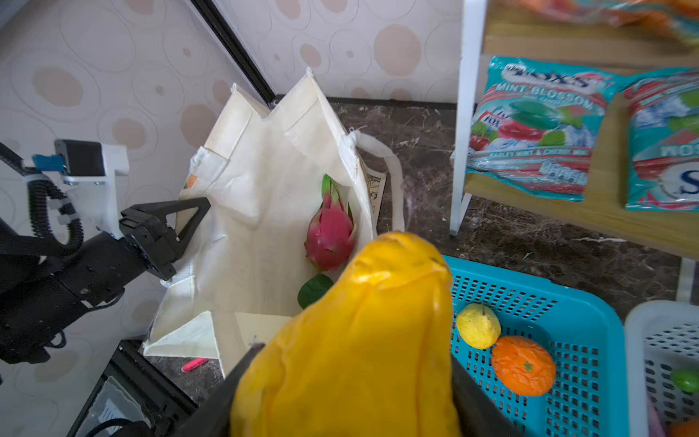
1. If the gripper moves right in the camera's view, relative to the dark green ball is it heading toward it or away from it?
Away from it.
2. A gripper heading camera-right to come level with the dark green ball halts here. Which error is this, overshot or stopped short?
Overshot.
